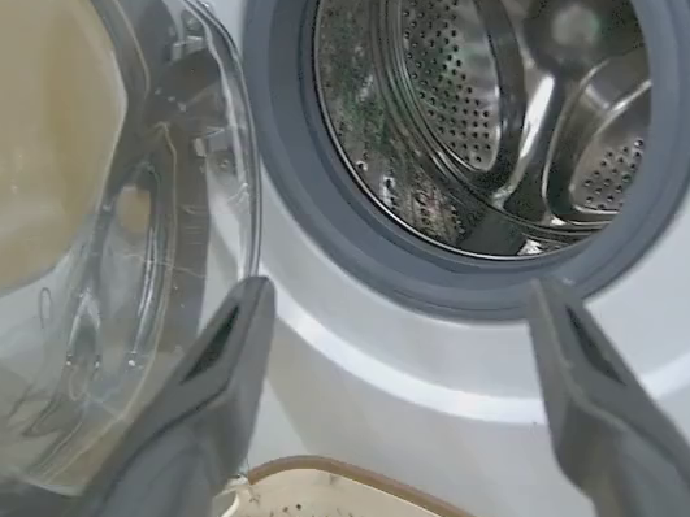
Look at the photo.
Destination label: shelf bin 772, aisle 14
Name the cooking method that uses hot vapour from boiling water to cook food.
Steaming
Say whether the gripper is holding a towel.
No, there is nothing between the gripper's fingers.
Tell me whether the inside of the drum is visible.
Yes, it is visible.
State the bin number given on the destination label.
Bin 772
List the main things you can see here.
Washing machine, open clear door, metal drum, grey rubber seal, two gripper fingers, pale container with a tan rim
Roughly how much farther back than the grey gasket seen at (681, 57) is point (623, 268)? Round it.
approximately 7 cm
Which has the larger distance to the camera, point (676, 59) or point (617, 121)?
point (617, 121)
